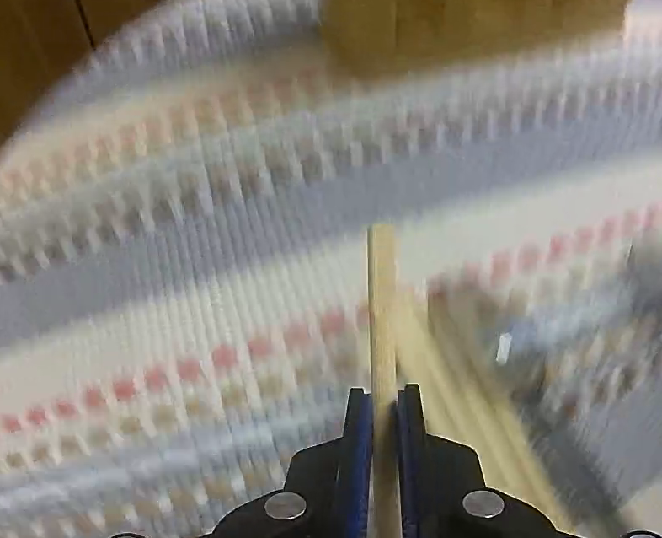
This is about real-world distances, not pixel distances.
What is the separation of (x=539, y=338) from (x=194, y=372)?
4.66 inches

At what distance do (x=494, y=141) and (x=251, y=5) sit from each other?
0.563 ft

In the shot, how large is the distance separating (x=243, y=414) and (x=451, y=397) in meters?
0.067

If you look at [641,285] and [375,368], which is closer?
[375,368]

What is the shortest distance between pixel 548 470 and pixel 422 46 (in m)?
0.189

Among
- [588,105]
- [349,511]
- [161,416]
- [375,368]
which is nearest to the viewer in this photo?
[349,511]

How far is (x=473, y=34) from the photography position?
22.5 centimetres

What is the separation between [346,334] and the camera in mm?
173

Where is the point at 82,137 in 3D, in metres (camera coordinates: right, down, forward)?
(-0.125, -0.065, 0.232)

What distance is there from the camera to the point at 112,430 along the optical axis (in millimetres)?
160

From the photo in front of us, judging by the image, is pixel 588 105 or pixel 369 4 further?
pixel 588 105

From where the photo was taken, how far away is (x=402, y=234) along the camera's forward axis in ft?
0.628

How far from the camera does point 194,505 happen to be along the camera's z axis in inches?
5.75

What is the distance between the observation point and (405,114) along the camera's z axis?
0.224 meters

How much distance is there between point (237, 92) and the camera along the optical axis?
0.783 ft

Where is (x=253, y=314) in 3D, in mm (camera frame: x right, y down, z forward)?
(-27, 15, 178)

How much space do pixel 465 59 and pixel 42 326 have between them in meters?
0.227

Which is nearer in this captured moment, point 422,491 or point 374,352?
point 422,491

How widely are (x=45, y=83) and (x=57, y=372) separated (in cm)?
25.8

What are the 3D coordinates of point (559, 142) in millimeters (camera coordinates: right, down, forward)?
(102, -57, 212)

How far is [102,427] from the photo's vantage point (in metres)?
0.160

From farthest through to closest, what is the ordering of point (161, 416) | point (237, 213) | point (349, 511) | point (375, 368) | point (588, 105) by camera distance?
1. point (588, 105)
2. point (237, 213)
3. point (161, 416)
4. point (375, 368)
5. point (349, 511)

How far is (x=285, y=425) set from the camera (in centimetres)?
15.8
